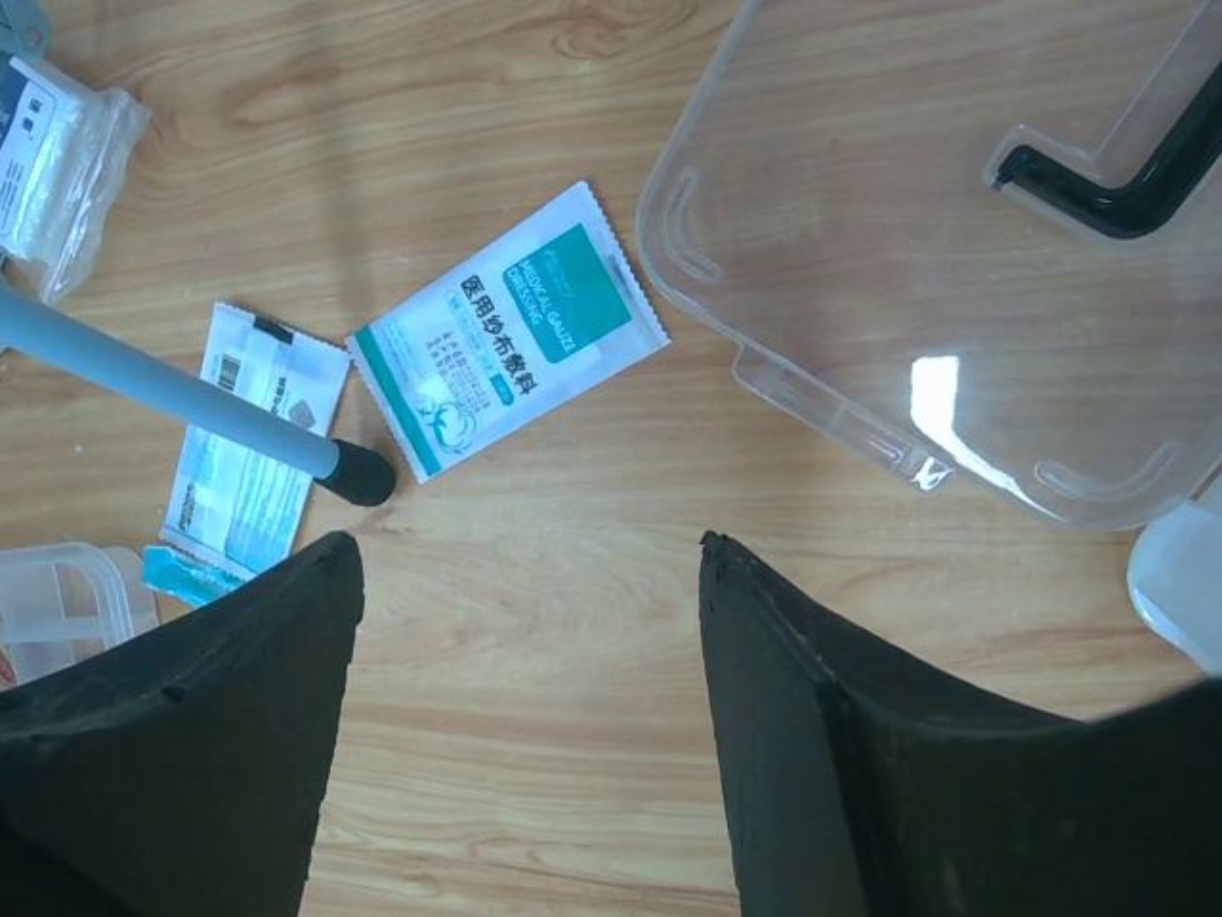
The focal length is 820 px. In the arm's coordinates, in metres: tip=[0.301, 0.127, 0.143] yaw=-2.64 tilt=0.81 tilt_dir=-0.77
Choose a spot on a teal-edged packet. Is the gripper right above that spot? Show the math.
Teal-edged packet: at (529, 323)
Spot straight below the gripper: (653, 465)
Error right in the picture ≈ -0.042 m
Error up in the picture ≈ 0.047 m
Picture right, in the arm's axes = (cos(yaw), sin(yaw)) = (cos(-2.64), sin(-2.64)) = (-0.877, -0.481)
Picture up, in the arm's axes = (-sin(yaw), cos(yaw)) = (0.481, -0.877)
Move = error right × picture right + error up × picture up = -0.042 × (-0.877, -0.481) + 0.047 × (0.481, -0.877) = (0.059, -0.021) m
Target = tip + move = (0.301, 0.127) + (0.059, -0.021) = (0.360, 0.106) m
Distance to move = √(0.059² + (-0.021)²) = 0.063 m
Lined up (within 0.02 m)? 0.063 ≥ 0.02, so no
